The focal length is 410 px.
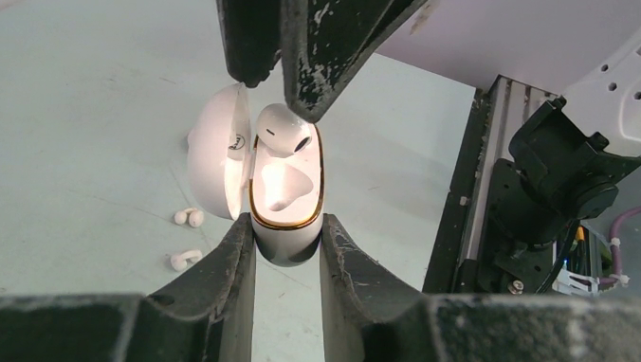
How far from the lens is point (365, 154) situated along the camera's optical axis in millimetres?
500

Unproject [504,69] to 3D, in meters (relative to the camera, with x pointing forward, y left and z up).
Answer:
(0.661, -0.294, 0.178)

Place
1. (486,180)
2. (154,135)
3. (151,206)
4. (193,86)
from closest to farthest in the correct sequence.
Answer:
(151,206) → (154,135) → (486,180) → (193,86)

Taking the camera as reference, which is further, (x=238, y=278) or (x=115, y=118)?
(x=115, y=118)

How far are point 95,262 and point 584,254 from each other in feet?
1.603

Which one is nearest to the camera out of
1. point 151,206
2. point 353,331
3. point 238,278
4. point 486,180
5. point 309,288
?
point 353,331

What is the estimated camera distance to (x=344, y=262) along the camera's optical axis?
0.099m

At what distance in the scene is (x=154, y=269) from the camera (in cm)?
35.7

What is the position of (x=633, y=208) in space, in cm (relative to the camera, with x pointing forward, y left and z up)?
(50.4, -37.4, -3.2)

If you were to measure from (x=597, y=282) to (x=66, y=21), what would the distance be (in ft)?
2.525

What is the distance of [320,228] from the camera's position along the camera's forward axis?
13.1 centimetres

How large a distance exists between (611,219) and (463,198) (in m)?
0.172

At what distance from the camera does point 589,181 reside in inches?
13.38

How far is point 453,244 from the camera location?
1.446 ft

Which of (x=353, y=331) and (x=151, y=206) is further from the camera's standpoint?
(x=151, y=206)

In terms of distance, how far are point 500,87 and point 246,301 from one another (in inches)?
25.71

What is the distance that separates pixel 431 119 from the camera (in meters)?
0.568

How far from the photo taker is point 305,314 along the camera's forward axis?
0.355 m

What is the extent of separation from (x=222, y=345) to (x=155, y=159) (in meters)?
0.414

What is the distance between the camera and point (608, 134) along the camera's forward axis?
0.320m

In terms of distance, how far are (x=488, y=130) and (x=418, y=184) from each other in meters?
0.169

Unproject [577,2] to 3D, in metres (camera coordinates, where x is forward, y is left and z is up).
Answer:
(0.566, -0.351, 0.244)

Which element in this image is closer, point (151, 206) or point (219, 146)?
point (219, 146)
